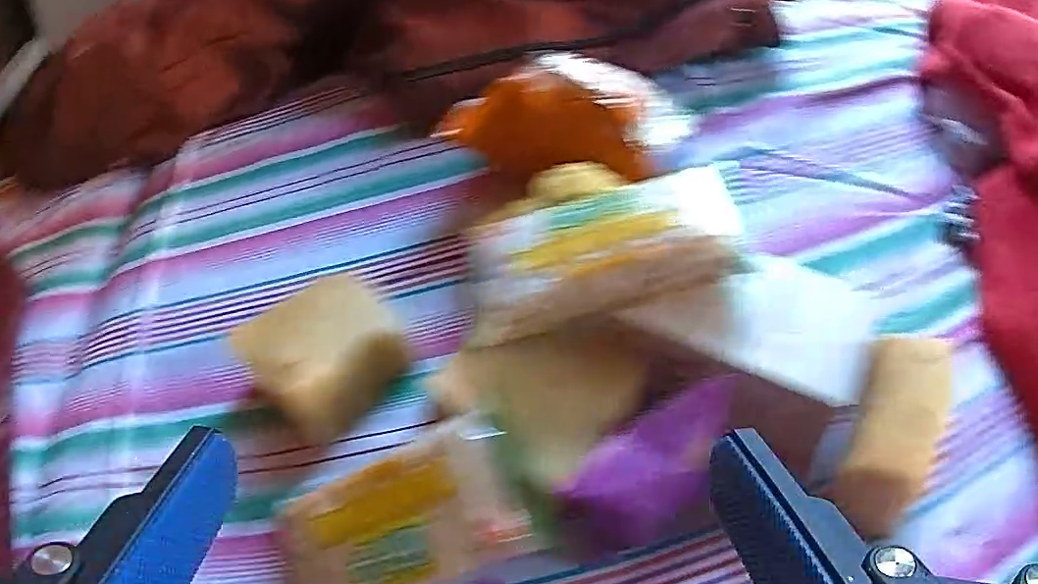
Imagine wiping the image blank with a sideways stroke beginning at the right border. Does the white flat box at 769,333 vanish ahead of the centre point?
Answer:
Yes.
With y measured upward from the image's bottom edge, is the y of the pale yellow block at 323,352 less than the y of the yellow-and-green cracker pack?
Answer:
No.
